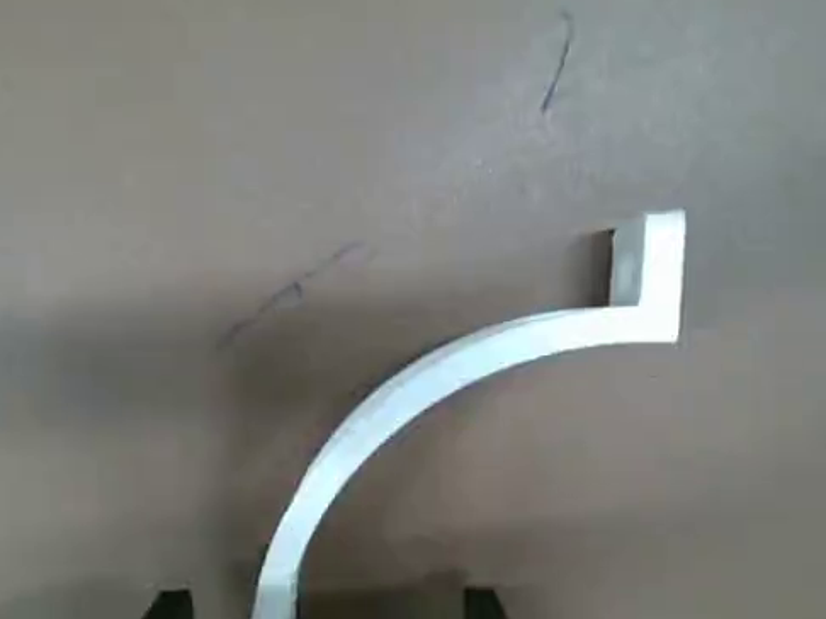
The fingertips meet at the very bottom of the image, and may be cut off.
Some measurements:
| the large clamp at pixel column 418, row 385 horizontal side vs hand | right |
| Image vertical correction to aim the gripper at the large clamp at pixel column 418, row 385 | up |
